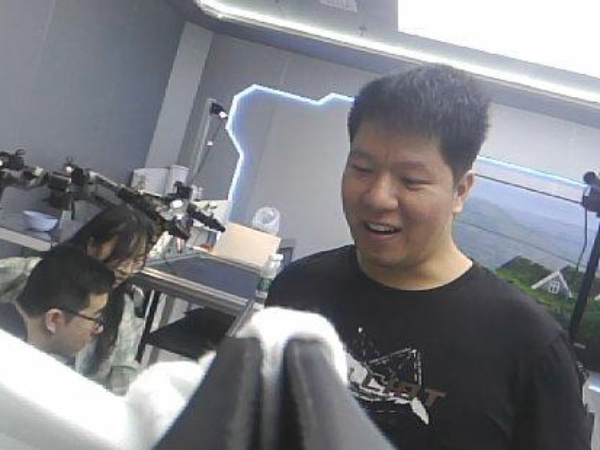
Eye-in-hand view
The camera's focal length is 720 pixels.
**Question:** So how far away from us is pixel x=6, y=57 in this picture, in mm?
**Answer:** approximately 3687 mm

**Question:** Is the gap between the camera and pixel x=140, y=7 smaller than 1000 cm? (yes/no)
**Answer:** yes

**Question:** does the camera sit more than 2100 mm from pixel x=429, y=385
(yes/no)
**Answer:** no

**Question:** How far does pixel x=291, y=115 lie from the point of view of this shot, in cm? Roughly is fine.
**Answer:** approximately 577 cm

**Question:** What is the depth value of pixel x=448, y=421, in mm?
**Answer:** approximately 892 mm

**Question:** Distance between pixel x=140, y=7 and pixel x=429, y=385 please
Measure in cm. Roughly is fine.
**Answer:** approximately 459 cm

